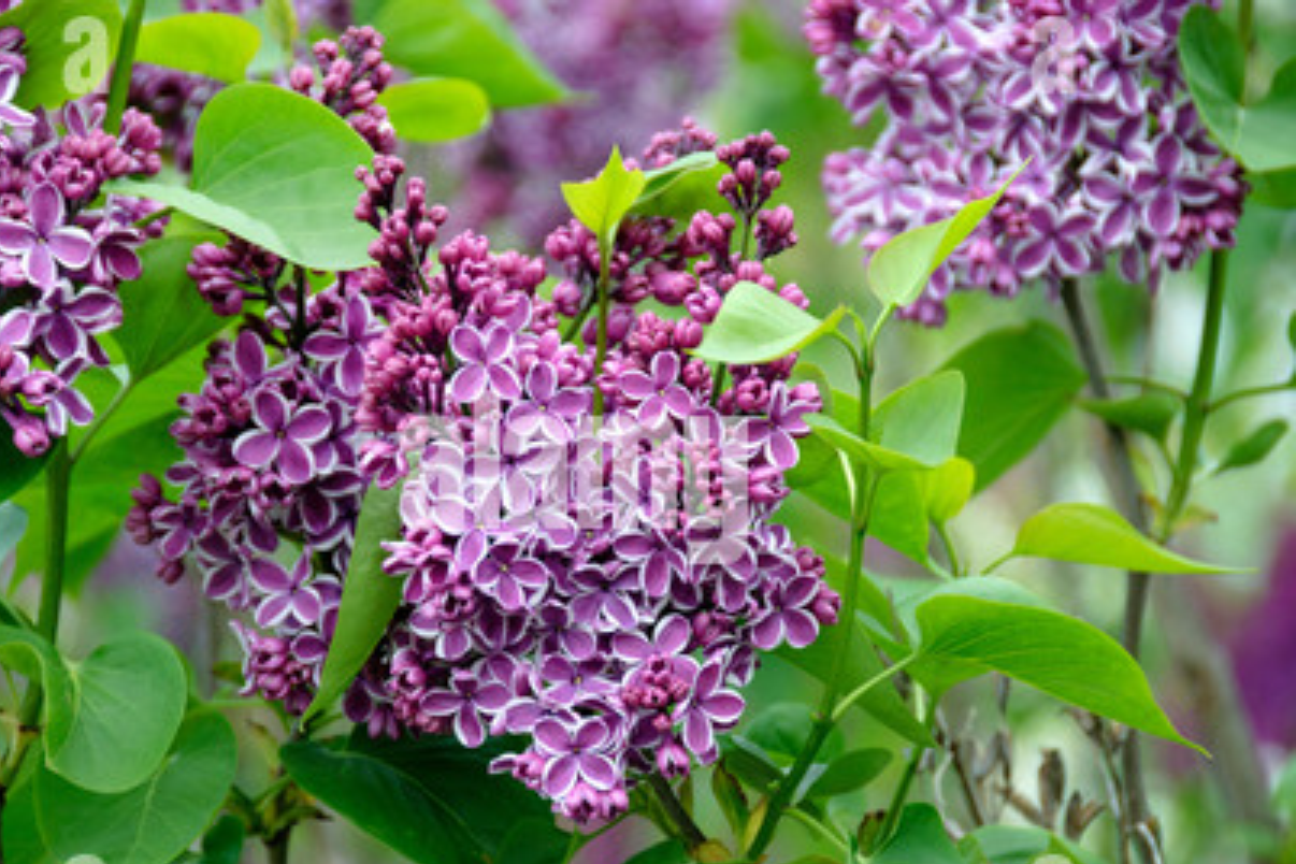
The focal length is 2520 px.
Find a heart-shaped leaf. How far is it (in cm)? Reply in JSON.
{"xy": [275, 178], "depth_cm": 61.0}
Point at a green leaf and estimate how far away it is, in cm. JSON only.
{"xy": [1039, 656], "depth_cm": 58.0}
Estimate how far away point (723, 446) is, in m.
0.561
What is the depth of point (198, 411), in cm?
59.5
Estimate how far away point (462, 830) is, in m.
0.633
